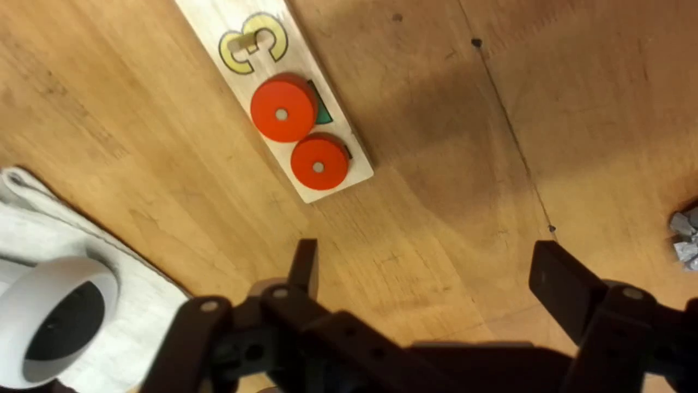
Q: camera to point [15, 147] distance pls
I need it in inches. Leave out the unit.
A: 11.0
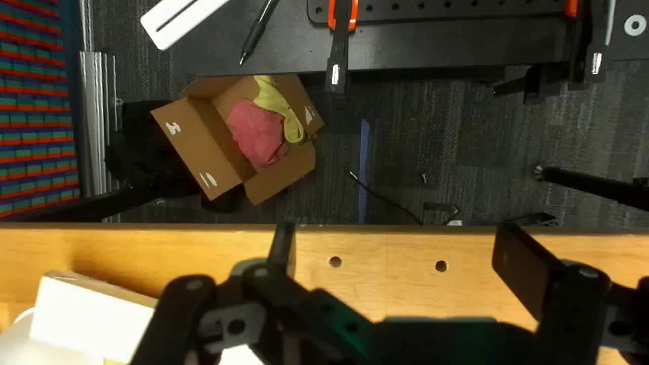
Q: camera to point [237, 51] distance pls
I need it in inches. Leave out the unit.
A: 16.7
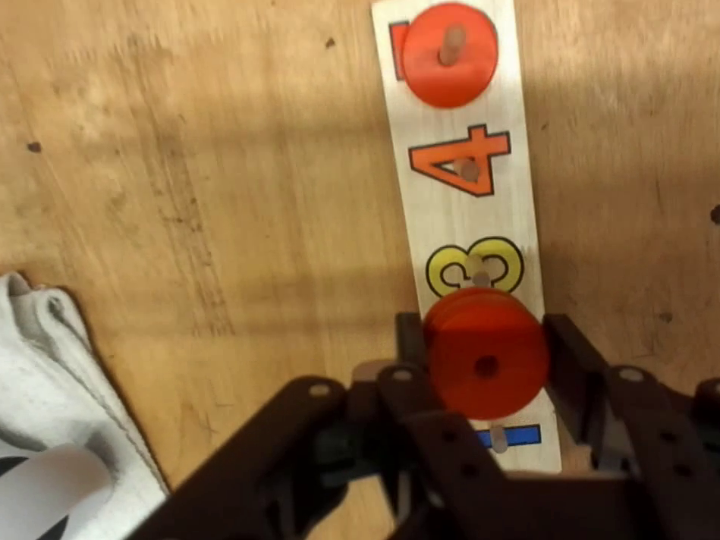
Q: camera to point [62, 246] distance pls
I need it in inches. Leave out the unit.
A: 10.7
